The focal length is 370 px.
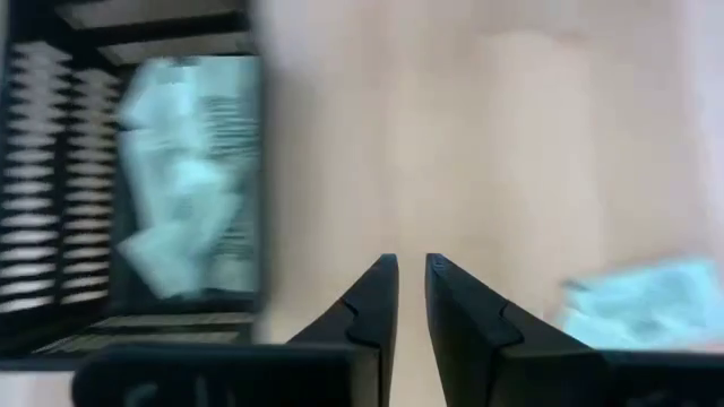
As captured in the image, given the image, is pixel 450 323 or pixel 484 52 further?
pixel 484 52

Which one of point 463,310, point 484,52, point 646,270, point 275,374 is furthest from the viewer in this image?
point 484,52

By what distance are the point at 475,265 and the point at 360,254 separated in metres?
0.055

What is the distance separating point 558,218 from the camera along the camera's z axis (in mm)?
174

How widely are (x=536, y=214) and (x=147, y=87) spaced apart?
196mm

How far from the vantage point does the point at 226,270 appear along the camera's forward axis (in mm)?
175

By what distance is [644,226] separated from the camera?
0.170m

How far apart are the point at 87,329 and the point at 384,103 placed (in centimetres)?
17.3

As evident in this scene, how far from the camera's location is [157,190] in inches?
6.91

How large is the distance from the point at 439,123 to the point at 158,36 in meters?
0.144

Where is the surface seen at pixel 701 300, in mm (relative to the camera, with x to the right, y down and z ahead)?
(152, 42, 164)

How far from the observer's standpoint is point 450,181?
18.0 cm

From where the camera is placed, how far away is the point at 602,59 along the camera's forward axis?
184 millimetres

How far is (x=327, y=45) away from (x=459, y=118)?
8.1 cm

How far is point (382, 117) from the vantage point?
0.188 m

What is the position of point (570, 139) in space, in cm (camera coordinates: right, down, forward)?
(10.1, -3.3, 17.9)

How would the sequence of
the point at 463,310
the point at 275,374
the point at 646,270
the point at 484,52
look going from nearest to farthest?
the point at 275,374 < the point at 463,310 < the point at 646,270 < the point at 484,52

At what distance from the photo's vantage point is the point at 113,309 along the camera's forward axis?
178 millimetres

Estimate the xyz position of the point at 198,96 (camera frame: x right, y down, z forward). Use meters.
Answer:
(-0.076, -0.051, 0.166)

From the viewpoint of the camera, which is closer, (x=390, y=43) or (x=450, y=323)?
(x=450, y=323)

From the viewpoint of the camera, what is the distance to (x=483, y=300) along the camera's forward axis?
73 mm

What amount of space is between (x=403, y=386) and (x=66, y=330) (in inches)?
5.86
